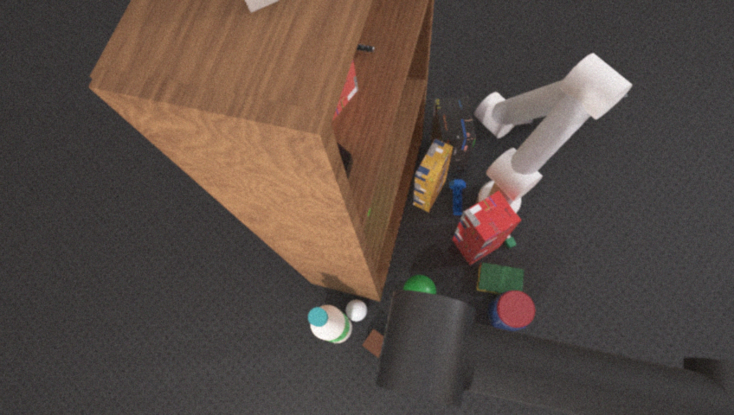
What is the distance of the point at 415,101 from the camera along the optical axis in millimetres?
800

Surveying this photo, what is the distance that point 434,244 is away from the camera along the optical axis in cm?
96.6

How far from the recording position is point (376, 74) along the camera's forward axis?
0.546m

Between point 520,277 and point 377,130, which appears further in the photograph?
point 520,277

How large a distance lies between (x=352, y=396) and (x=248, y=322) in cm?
26.5

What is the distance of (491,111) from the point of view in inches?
37.60

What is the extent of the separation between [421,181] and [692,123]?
67.5 centimetres

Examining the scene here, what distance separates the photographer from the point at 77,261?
101.7cm

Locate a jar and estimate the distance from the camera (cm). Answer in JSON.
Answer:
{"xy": [511, 310], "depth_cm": 81.3}

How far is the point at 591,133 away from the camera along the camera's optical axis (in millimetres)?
1025

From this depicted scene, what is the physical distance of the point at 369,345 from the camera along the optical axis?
869 mm

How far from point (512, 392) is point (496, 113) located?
0.642 m

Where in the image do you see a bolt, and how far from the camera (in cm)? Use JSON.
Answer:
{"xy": [457, 194], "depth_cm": 97.5}

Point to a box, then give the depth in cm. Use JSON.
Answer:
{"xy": [432, 175], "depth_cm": 83.1}

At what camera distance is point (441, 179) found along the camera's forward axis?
0.930m

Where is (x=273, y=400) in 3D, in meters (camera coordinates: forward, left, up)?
(0.885, 0.188, -0.387)

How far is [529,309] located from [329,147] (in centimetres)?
66.1

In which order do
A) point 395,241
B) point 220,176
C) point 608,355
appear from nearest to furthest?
1. point 220,176
2. point 608,355
3. point 395,241

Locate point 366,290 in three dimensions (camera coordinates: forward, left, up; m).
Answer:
(0.823, 0.001, -0.154)

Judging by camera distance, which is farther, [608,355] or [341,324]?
[341,324]
